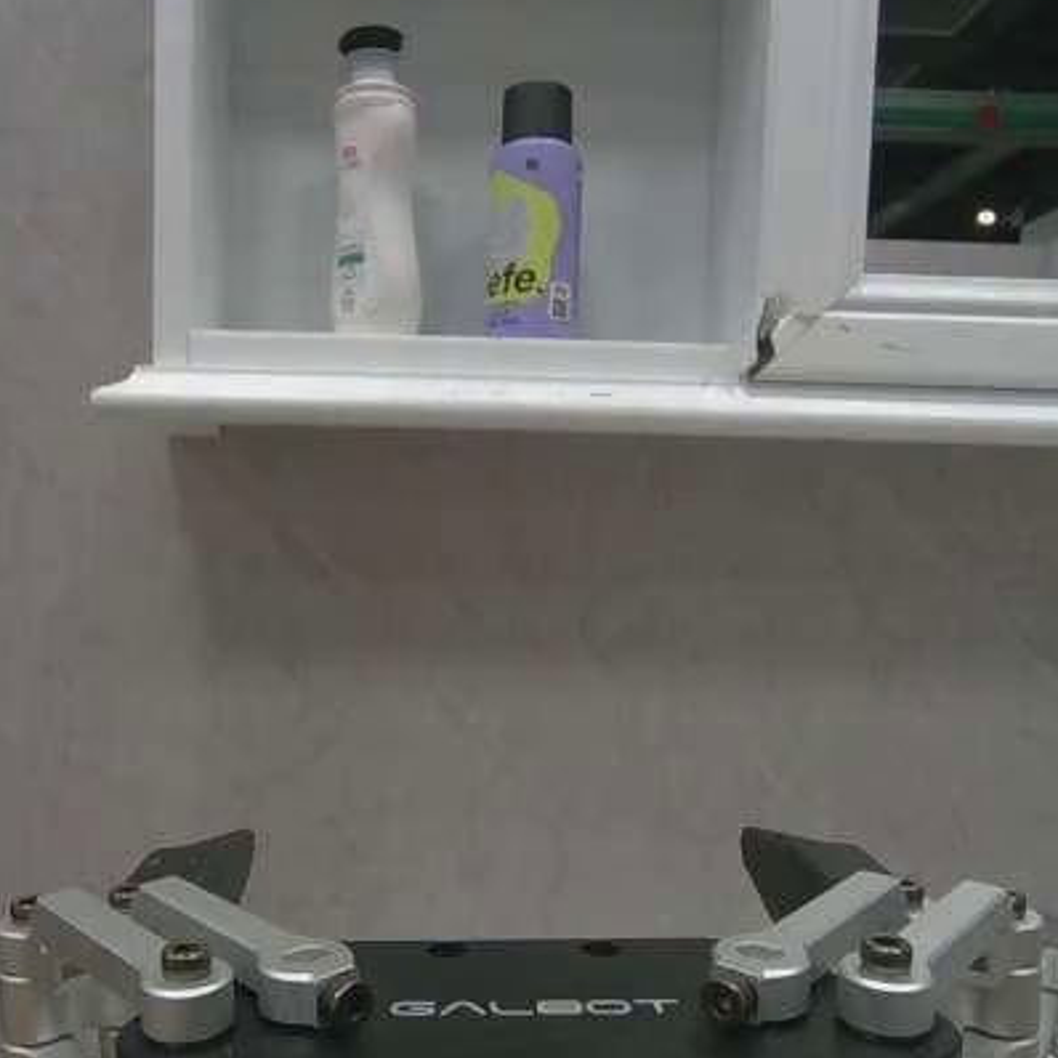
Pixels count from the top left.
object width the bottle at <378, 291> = 36 millimetres.
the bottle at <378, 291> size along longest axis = 144 millimetres.
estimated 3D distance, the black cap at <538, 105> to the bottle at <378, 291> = 115 millimetres.
